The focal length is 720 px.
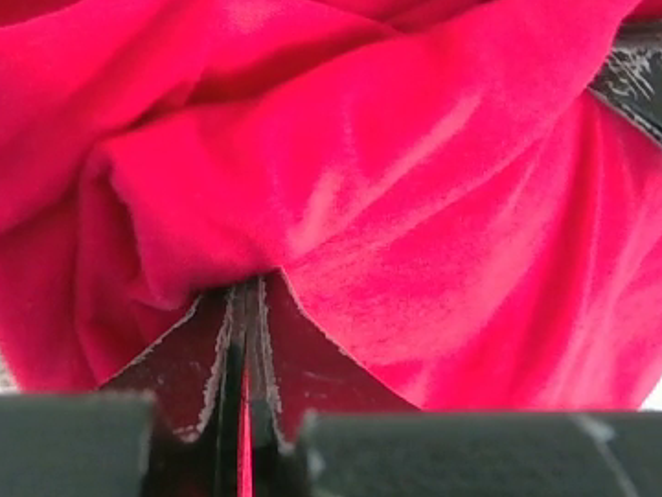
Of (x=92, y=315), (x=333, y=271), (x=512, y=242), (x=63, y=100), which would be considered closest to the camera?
(x=63, y=100)

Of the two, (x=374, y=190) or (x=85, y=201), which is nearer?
(x=85, y=201)

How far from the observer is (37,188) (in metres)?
0.11

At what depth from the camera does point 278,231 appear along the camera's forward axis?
120 millimetres

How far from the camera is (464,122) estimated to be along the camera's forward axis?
0.15 m

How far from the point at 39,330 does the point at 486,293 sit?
0.11 metres

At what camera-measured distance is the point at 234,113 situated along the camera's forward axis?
0.403ft

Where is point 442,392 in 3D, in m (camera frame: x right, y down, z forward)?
(0.029, 0.038, 0.202)

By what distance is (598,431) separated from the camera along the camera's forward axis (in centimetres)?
3.5

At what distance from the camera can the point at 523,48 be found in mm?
152

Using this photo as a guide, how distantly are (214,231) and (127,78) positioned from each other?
1.10 inches

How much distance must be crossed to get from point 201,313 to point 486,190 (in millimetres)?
90

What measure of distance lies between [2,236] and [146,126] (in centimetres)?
3.1

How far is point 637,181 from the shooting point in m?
0.22

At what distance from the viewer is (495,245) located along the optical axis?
186mm

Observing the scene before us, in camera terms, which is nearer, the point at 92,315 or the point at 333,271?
the point at 92,315

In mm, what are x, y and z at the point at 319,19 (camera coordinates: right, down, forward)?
(-2, -44, 136)

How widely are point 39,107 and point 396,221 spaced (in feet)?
0.25

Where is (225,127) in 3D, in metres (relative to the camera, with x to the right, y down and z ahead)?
(-0.018, -0.020, 0.120)

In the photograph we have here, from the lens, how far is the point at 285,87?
128 millimetres

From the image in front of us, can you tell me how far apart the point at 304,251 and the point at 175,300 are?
2.4 cm

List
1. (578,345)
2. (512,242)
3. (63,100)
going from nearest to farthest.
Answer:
(63,100) → (512,242) → (578,345)

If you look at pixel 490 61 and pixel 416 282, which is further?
pixel 416 282
